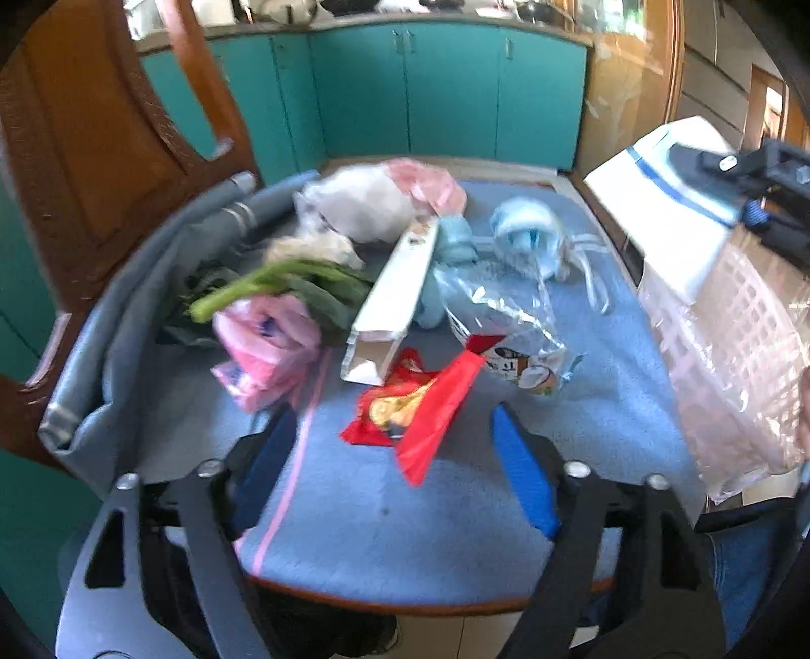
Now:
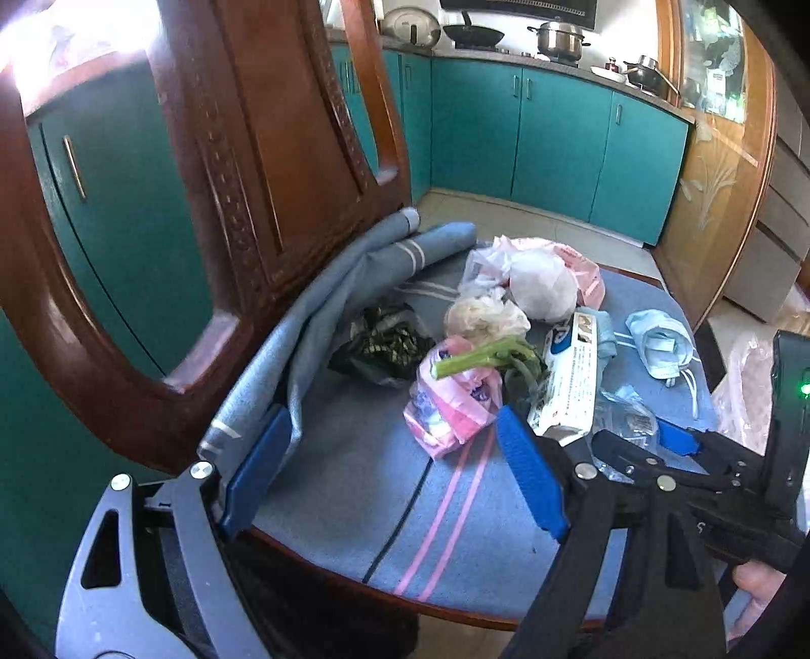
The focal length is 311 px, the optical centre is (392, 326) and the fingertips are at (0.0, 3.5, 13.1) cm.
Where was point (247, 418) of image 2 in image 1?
[73, 395]
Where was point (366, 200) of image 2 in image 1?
[193, 178]
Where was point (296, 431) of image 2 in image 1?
[110, 400]
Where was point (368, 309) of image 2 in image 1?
[191, 277]
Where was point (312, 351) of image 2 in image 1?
[130, 327]
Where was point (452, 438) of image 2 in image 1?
[253, 385]
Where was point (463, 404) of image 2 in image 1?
[247, 344]
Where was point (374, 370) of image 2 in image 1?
[187, 333]
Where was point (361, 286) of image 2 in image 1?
[184, 257]
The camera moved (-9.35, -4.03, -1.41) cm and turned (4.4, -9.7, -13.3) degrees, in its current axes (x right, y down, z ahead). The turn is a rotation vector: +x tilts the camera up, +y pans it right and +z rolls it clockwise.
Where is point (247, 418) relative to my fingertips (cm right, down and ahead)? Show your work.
In image 1: (73, 395)
Lens distortion: too large to triangulate
Depth by eye: about 14.6 cm
Right of the camera: about -7.6 cm
Down from the camera: about 4.8 cm
From the fingertips = (right, down, depth) - fingertips = (-7.6, 4.8, 14.6) - (0.0, 3.5, 13.1) = (-7.6, 1.3, 1.5) cm
Between the fingers? no
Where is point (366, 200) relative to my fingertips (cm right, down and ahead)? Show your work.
In image 1: (193, 178)
Lens distortion: too large to triangulate
Depth by eye: about 29.2 cm
Right of the camera: about -2.6 cm
Down from the camera: about -12.6 cm
From the fingertips = (right, down, depth) - fingertips = (-2.6, -12.6, 29.2) - (0.0, 3.5, 13.1) = (-2.6, -16.1, 16.1) cm
Between the fingers? no
